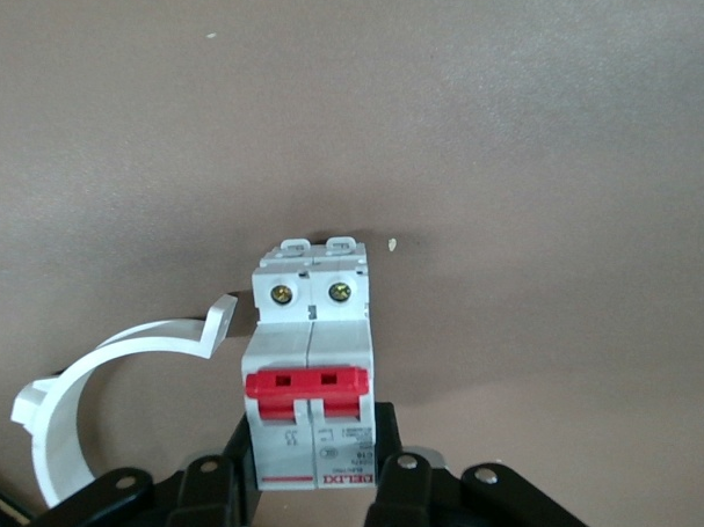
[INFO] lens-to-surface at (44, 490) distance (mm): 195
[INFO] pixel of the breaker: (313, 377)
